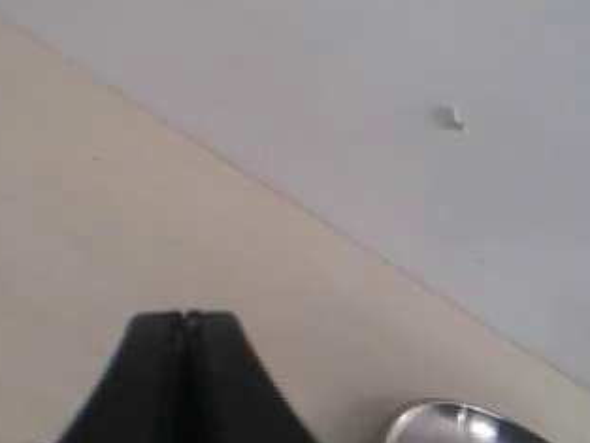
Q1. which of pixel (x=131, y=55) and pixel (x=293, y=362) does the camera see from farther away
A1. Pixel (x=131, y=55).

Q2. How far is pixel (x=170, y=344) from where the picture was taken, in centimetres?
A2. The depth is 10.5 cm.

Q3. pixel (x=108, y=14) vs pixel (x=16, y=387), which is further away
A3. Pixel (x=108, y=14) is further away.

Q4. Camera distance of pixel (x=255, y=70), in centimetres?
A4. The depth is 68.9 cm.

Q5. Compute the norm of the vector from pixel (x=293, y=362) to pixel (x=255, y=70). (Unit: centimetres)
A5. That's roughly 23.5 cm.

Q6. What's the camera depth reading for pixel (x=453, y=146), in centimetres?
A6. I'd estimate 70.4 cm.

